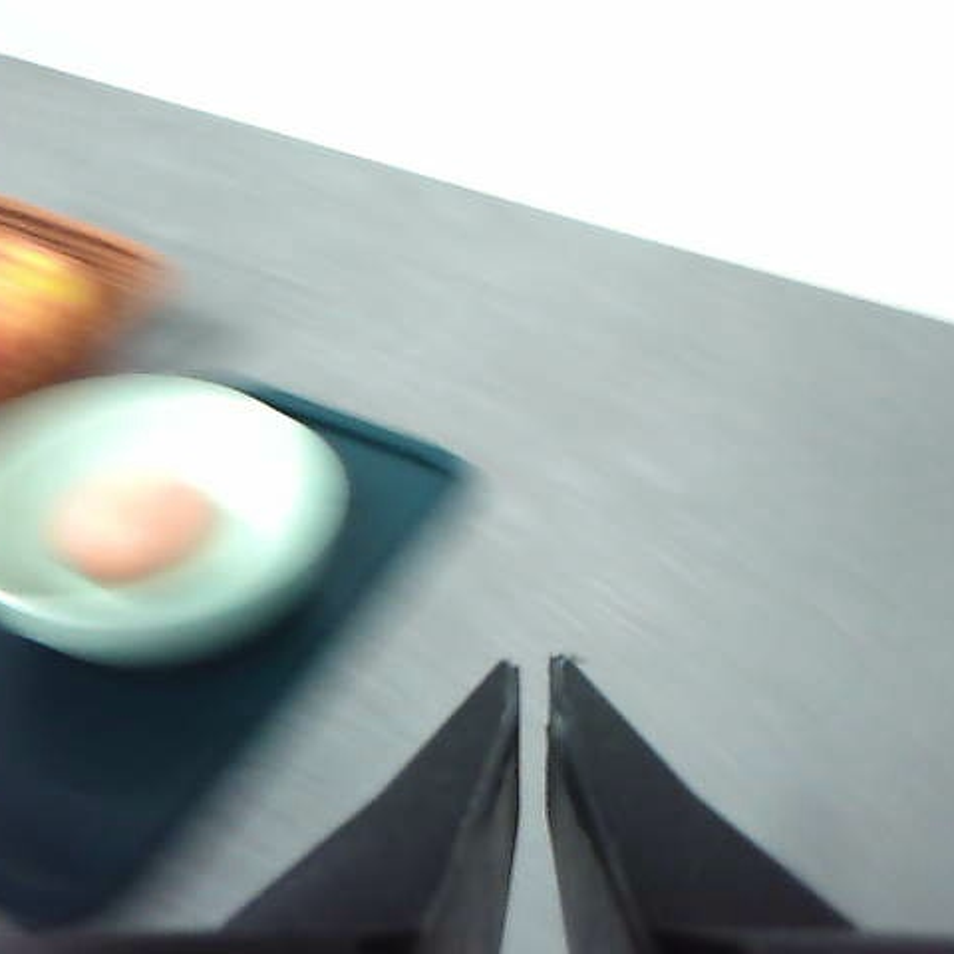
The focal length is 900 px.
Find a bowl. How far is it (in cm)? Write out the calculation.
Position in the image: (259, 499)
Edges: (54, 649), (189, 378)
Apparent size = √((189 − 54)² + (649 − 378)²) = 303 px
True size ≈ 12.6 cm
Distance from the camera = focal length × true size / apparent size = 900 × 12.6 / 303 = 37.4 cm
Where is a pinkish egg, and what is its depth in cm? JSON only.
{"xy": [130, 529], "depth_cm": 37.6}
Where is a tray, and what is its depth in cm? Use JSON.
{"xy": [60, 797], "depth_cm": 30.2}
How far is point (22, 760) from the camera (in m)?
0.310
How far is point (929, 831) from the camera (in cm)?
33.4
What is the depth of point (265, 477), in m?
0.361
